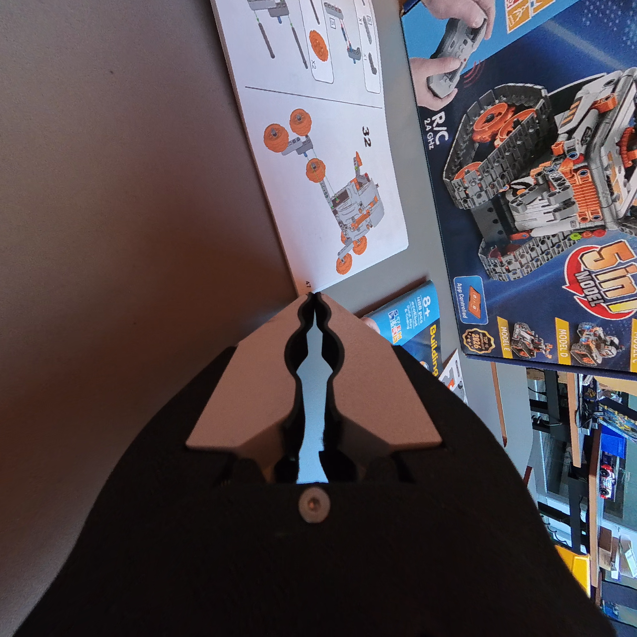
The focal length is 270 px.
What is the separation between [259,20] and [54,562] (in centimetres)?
22.9

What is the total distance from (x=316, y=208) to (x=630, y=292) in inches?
9.08

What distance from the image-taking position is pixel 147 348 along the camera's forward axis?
0.103 m

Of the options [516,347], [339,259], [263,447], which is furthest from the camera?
[516,347]

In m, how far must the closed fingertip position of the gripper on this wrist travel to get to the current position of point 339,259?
0.034

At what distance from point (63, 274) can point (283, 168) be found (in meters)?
0.106

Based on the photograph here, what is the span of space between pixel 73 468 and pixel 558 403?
2.191 meters

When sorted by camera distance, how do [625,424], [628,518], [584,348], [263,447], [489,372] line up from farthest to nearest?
[628,518], [625,424], [489,372], [584,348], [263,447]

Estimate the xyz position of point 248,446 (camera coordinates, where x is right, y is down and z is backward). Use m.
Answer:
(-0.017, 0.031, -0.064)

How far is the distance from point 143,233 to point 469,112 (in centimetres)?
24.8

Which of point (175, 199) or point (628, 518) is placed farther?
point (628, 518)

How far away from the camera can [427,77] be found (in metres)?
0.216

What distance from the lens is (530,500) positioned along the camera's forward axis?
0.055m

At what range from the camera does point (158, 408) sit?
0.105m

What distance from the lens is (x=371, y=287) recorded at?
0.637 feet

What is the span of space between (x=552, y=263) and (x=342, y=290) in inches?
6.99

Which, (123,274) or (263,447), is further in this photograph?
(123,274)

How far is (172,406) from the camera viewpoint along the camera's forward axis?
0.074m

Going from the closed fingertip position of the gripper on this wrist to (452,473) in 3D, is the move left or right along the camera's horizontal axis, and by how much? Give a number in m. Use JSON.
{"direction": "right", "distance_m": 0.031}

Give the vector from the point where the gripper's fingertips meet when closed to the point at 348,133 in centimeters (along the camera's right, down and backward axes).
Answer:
(2.1, -10.6, -1.9)

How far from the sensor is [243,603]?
1.55 inches

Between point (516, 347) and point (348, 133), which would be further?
point (516, 347)

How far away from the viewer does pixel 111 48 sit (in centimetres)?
9.4

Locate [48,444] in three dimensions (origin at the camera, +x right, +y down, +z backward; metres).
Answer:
(-0.086, 0.040, -0.085)

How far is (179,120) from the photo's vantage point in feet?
0.356

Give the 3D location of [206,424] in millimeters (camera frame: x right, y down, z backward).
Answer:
(-29, 27, -69)

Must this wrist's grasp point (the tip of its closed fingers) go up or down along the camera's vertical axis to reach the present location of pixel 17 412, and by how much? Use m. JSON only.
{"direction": "down", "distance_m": 0.041}
